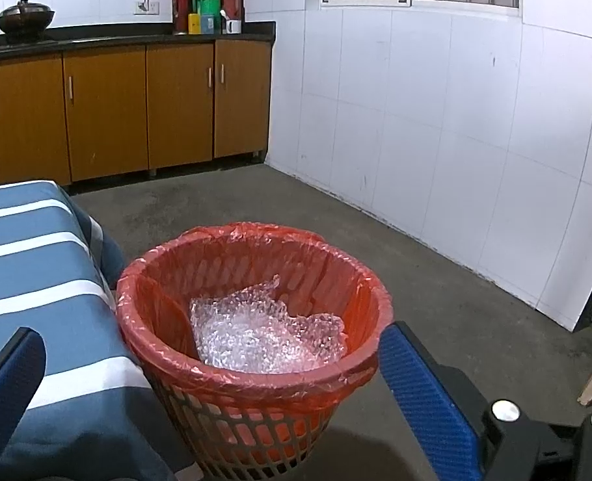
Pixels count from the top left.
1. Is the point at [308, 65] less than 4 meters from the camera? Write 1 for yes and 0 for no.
1
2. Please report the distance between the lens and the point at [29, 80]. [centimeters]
135.3 centimeters
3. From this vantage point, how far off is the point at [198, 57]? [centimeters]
184.0 centimeters
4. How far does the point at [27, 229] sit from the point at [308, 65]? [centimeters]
187.1 centimeters
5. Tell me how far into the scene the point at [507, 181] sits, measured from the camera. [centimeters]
132.8 centimeters
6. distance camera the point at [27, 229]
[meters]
0.326 meters
